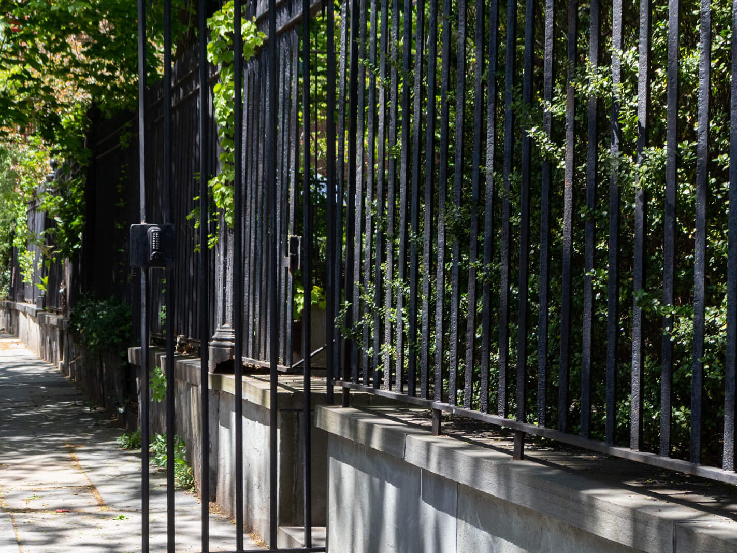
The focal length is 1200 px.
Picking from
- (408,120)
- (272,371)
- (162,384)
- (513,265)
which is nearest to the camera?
(513,265)

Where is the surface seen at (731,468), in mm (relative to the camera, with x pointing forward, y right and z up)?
(2922, 882, -468)

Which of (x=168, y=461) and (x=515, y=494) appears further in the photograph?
(x=168, y=461)

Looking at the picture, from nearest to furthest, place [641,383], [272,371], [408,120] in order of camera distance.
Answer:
[641,383] → [408,120] → [272,371]

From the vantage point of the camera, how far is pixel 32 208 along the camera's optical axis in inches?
845

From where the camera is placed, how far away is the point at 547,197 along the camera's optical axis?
377 centimetres

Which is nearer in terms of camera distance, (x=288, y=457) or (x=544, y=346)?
(x=544, y=346)

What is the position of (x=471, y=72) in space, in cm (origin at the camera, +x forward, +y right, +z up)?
(447, 38, 75)

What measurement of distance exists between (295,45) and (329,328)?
1.71 meters

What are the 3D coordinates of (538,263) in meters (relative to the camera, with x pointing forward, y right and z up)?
(3.94, 0.56, 0.04)

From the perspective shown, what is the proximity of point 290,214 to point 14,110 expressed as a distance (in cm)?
701

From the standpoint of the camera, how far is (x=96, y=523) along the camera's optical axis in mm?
7560

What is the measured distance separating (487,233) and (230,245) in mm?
4157

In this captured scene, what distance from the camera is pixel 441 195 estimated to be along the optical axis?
14.8 ft

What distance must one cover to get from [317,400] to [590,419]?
2.79 meters

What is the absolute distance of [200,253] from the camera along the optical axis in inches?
240

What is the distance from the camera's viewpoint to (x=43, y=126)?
13.7 m

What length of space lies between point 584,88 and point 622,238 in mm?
454

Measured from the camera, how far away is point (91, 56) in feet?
40.5

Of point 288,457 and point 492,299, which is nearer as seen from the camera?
point 492,299

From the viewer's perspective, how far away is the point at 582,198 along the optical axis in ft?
12.3

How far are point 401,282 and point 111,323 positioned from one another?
802cm

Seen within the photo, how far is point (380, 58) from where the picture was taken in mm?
5317
